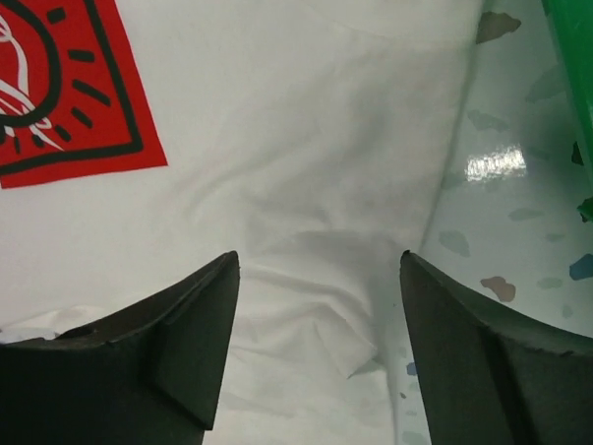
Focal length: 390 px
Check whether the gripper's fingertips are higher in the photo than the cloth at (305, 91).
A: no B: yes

A

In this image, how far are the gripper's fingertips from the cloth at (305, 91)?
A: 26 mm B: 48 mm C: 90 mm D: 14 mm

C

